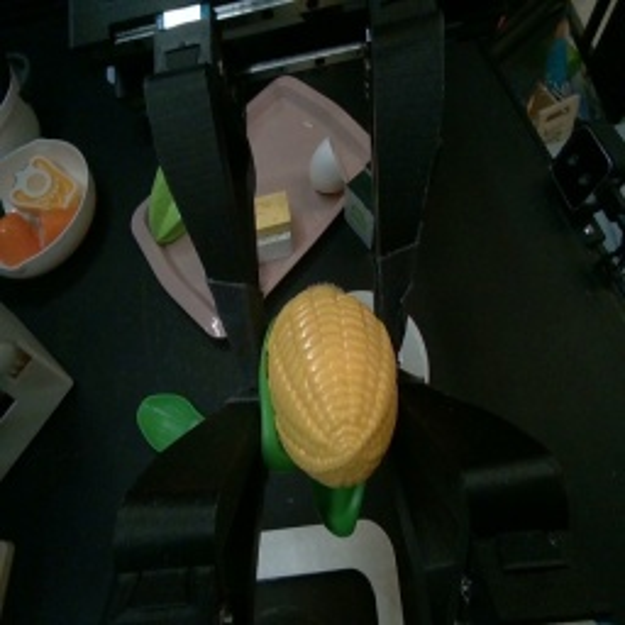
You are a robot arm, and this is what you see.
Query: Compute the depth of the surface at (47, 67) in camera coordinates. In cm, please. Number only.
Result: 42.9
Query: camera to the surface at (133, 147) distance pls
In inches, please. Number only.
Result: 14.8
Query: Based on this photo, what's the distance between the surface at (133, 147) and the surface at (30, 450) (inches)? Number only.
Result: 8.9
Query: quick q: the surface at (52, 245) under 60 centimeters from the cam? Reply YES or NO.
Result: YES.
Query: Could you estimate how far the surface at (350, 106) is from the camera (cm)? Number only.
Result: 37.9
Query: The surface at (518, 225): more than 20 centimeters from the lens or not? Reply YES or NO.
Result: YES.
